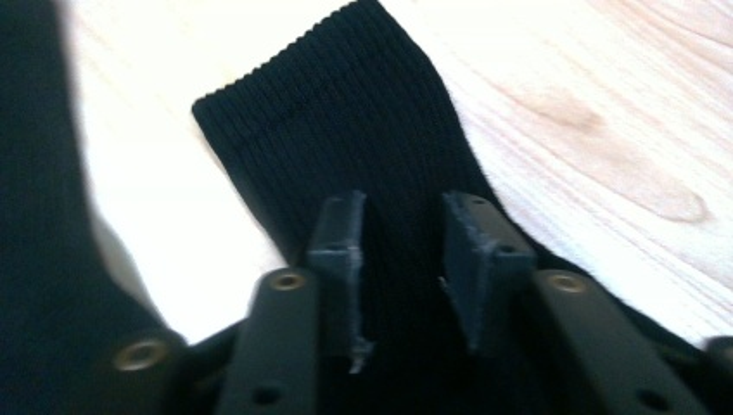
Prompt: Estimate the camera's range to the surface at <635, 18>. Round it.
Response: Its depth is about 13cm.

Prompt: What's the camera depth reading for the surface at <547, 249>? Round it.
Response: The surface at <547, 249> sits about 11cm away.

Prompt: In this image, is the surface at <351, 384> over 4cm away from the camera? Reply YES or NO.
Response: YES.

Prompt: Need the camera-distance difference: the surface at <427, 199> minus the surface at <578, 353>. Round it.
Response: The surface at <427, 199> is farther by 4cm.

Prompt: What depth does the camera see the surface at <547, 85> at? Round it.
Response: Around 13cm.

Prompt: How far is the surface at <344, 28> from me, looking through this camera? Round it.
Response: It's about 11cm away.

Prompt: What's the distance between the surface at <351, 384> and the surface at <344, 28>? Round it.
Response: The distance is about 10cm.

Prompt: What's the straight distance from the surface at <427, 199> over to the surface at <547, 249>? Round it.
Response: Best guess: 4cm.

